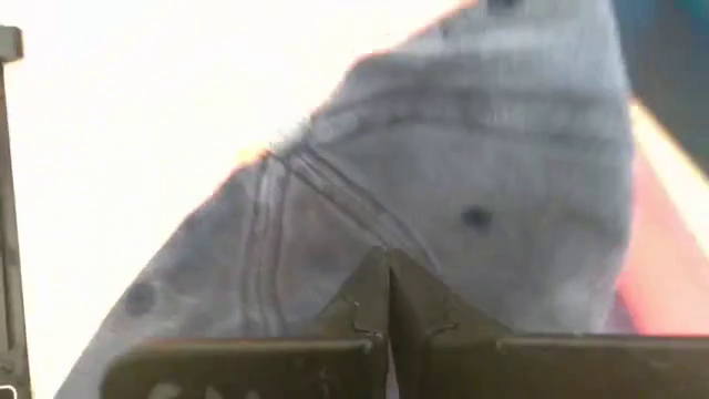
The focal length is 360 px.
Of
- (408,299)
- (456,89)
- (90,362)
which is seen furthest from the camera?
(90,362)

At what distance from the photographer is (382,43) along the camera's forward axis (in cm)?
21.0

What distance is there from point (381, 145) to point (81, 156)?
0.691 ft

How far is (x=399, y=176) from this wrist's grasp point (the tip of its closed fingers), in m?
0.07

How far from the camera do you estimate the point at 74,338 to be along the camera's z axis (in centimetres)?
22.7

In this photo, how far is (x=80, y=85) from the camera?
250 millimetres

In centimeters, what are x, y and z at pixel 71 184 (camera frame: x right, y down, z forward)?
(-19.2, -1.2, 24.2)

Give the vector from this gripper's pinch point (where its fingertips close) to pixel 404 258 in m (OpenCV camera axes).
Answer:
(0.003, -0.003, -0.016)

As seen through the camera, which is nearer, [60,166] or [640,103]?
[640,103]

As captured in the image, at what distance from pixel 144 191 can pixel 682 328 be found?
30.1cm

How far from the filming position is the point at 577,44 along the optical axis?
0.17 metres

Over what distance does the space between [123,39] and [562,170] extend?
0.29 metres

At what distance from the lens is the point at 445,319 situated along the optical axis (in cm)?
6.3

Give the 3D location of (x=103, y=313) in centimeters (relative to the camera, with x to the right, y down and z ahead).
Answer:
(-15.9, 7.1, 22.6)

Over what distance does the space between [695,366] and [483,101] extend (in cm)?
15.5

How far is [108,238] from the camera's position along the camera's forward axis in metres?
0.23

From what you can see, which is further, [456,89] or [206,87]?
[206,87]

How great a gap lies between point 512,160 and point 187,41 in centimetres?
21.7

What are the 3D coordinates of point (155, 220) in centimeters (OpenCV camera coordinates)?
(-12.6, 1.2, 22.7)

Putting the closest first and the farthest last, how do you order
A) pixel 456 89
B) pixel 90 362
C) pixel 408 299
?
pixel 408 299 → pixel 456 89 → pixel 90 362

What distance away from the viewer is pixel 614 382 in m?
0.03

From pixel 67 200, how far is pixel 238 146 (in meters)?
0.13

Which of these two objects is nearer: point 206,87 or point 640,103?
point 640,103

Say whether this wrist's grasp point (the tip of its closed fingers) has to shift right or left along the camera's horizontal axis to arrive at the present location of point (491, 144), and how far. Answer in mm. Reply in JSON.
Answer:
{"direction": "right", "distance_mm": 56}

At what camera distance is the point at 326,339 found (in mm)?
35

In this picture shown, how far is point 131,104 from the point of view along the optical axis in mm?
240

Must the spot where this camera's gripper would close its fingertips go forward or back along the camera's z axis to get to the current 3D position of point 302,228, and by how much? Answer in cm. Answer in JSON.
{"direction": "forward", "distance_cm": 7.8}
